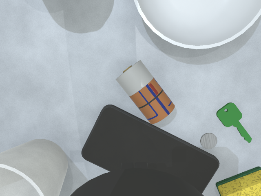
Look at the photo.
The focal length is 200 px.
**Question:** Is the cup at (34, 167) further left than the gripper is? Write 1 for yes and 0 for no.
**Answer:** 1

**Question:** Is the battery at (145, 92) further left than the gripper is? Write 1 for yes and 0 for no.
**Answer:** 0

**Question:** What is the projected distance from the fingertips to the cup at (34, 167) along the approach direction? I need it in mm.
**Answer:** Roughly 27 millimetres ahead of the tips.

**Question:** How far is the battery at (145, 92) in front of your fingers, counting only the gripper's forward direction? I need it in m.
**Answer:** 0.062 metres ahead.

